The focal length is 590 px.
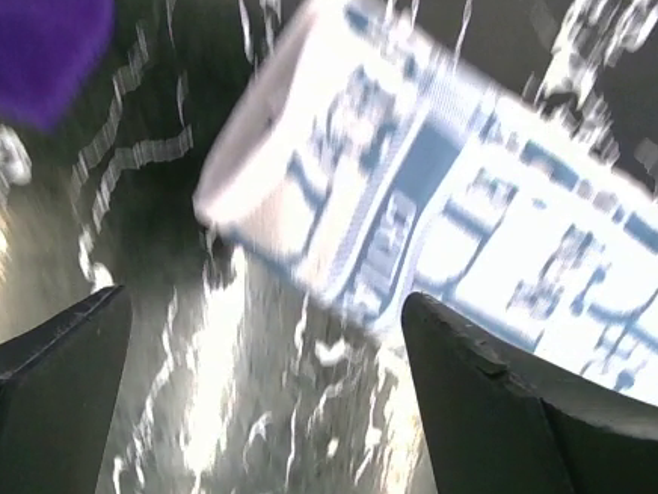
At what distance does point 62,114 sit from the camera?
0.738 ft

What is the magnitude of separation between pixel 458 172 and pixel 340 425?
0.433 ft

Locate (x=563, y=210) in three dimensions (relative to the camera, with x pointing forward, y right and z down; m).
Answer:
(0.308, 0.118, -0.019)

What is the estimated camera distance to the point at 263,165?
22.9 cm

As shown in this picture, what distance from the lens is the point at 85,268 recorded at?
23.6 centimetres

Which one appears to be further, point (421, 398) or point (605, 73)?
point (605, 73)

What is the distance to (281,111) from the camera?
0.24 meters

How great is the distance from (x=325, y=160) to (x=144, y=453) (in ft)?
0.49

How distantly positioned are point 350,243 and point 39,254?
128 mm

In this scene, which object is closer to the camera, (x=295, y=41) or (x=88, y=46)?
(x=88, y=46)

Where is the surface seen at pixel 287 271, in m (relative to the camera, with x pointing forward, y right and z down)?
(0.232, -0.017, 0.009)

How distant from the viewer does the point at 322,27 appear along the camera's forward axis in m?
0.25

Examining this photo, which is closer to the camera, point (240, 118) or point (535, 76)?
point (240, 118)

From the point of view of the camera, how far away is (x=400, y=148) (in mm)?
264

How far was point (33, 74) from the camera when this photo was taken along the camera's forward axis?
21.4 centimetres

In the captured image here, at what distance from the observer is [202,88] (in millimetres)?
242

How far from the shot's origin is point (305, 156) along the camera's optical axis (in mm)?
240

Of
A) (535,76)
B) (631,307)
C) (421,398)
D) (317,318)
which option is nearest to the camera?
(421,398)

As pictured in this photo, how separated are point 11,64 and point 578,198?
0.27 m

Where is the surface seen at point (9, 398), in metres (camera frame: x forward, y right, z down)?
(0.081, -0.046, 0.022)

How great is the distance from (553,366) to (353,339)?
184 millimetres

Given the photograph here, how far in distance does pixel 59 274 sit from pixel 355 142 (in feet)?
0.44

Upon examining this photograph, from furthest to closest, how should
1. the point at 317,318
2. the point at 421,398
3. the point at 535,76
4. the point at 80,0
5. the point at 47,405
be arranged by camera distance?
the point at 535,76 → the point at 317,318 → the point at 80,0 → the point at 421,398 → the point at 47,405
